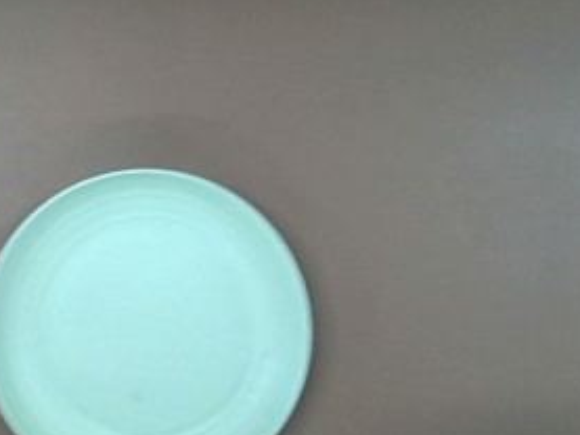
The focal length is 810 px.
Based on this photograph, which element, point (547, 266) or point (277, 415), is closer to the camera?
point (277, 415)

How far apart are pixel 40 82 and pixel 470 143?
31.1 cm

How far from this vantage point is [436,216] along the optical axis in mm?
599

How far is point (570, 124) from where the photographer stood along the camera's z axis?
613mm

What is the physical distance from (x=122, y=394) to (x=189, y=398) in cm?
4.8

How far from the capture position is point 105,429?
0.56 meters

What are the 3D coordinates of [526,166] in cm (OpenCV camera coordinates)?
(16.2, -3.5, 60.8)

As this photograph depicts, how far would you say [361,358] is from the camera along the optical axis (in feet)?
1.92

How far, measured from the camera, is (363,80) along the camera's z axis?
0.60m

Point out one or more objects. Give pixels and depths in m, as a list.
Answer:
- mint green plate (145, 333): 0.567 m

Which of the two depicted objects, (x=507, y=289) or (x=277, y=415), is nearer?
(x=277, y=415)

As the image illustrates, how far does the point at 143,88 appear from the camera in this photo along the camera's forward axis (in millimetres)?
585

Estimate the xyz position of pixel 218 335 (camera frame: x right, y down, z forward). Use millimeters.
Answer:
(-51, 84, 571)

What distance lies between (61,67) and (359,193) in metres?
0.23

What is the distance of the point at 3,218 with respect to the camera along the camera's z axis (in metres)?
0.57

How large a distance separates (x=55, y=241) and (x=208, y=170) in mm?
121

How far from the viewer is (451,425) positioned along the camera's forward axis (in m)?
0.59
